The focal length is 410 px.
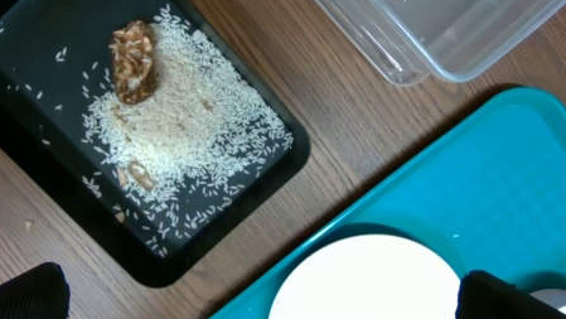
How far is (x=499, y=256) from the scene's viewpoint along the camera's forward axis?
40.0 cm

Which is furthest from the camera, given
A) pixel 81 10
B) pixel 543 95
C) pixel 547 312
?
pixel 543 95

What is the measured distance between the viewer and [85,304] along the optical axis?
37.1 centimetres

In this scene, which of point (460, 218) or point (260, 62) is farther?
point (460, 218)

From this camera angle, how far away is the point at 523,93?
1.206ft

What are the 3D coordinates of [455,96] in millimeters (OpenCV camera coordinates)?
(155, -57, 372)

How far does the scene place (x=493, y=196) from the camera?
389mm

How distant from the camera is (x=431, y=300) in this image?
394 mm

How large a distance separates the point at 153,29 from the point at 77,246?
20.4 cm

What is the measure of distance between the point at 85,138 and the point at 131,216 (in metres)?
0.08

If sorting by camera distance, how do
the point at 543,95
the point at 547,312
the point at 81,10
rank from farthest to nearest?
1. the point at 543,95
2. the point at 81,10
3. the point at 547,312

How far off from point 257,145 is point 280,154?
22 mm

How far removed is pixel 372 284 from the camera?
38.7 centimetres

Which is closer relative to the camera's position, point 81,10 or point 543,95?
point 81,10

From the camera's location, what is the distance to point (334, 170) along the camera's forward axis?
372 mm

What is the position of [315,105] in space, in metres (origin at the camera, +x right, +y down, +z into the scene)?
(0.028, -0.048, 0.361)

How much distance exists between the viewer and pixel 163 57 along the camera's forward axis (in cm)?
34.0

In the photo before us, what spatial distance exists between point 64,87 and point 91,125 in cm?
3.9

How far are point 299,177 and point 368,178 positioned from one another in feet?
0.21

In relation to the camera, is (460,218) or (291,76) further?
(460,218)

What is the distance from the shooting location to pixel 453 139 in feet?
1.23

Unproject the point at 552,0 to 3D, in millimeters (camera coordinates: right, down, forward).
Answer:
(173, -102, 264)

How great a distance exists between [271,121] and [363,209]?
0.12 meters
